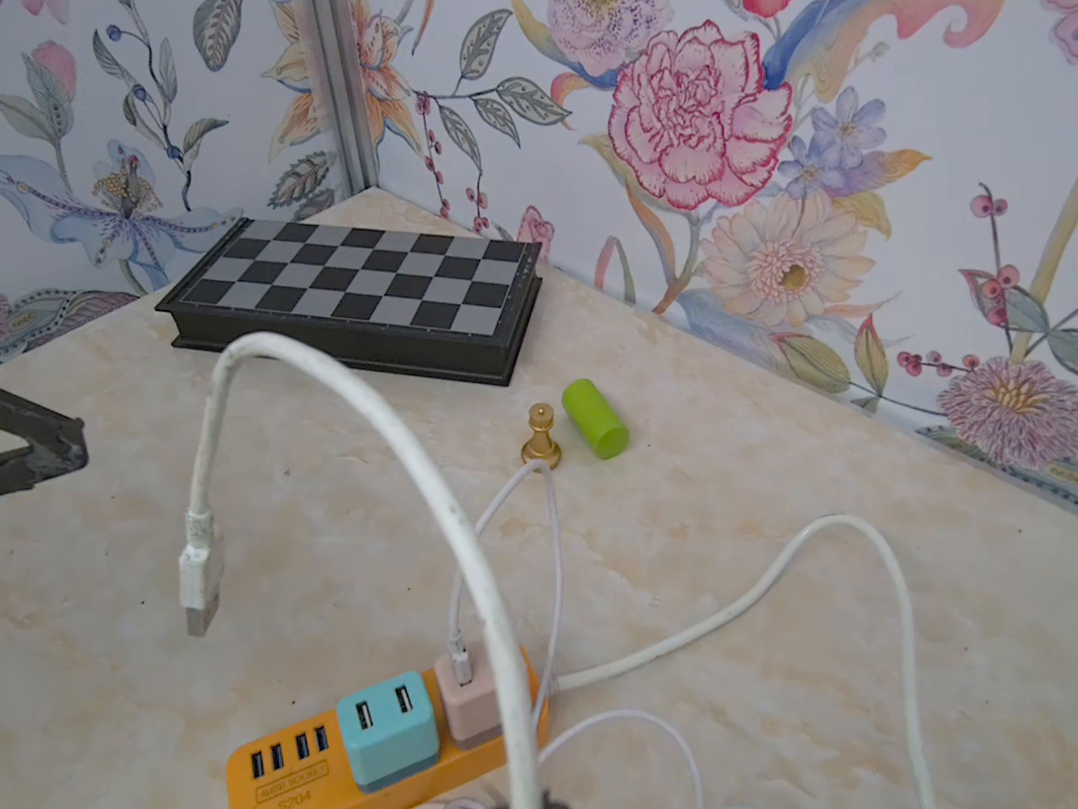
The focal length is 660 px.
Pushing it toward the image centre, which direction does the orange power strip go: right or left? Right.
Suppose a calibration error shifted a marker from the pink adapter @ <471, 705> to the orange power strip. In which direction is the shift, right or left? Left.
